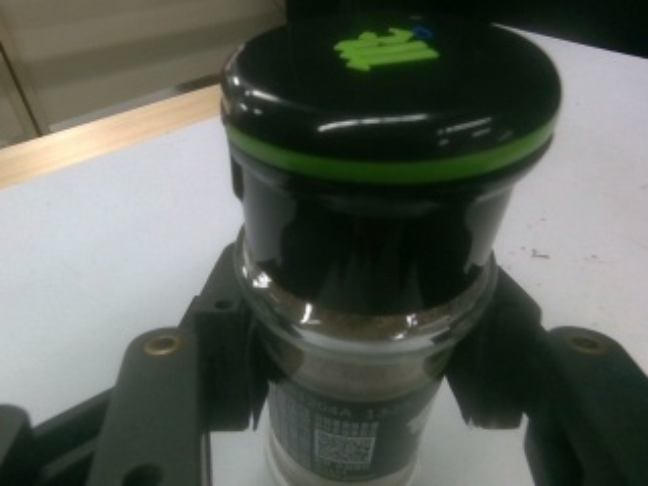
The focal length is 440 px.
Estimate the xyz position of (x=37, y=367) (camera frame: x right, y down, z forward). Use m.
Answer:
(-0.106, 0.046, 0.157)

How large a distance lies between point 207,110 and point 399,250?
0.36 metres

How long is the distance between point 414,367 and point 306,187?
3.4 cm

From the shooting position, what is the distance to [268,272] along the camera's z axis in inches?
2.48

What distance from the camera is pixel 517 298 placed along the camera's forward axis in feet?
0.26

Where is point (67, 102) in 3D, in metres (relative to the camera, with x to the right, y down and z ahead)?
(-0.748, -0.411, 1.244)

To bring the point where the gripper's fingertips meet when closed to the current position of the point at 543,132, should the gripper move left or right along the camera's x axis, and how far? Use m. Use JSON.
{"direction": "right", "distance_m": 0.017}

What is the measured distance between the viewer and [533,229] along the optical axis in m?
0.22

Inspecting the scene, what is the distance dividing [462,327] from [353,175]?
3.2 centimetres

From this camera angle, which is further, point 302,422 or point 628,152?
point 628,152

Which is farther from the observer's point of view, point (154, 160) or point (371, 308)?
point (154, 160)

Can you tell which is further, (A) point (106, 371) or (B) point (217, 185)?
(B) point (217, 185)

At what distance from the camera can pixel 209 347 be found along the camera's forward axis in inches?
2.82

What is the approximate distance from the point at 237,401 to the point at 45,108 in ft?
4.71

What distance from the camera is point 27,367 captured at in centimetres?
15.7

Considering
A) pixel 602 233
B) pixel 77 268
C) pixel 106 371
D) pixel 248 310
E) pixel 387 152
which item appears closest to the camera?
pixel 387 152

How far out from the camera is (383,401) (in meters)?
0.07

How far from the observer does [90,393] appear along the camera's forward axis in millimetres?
149

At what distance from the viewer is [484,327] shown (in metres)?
0.07

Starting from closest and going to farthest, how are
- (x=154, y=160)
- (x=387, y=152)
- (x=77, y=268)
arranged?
(x=387, y=152) → (x=77, y=268) → (x=154, y=160)

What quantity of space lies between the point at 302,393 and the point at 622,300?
0.17 meters

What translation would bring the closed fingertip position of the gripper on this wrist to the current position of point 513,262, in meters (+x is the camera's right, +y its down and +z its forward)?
(0.081, 0.001, 0.089)

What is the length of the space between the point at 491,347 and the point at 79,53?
1444 millimetres

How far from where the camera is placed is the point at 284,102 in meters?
0.04

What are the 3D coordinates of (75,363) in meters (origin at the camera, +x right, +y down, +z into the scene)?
(-0.092, 0.045, 0.158)

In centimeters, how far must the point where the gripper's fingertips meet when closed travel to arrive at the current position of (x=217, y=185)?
15.5

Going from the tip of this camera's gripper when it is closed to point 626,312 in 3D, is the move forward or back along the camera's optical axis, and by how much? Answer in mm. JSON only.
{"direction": "forward", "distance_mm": 68}
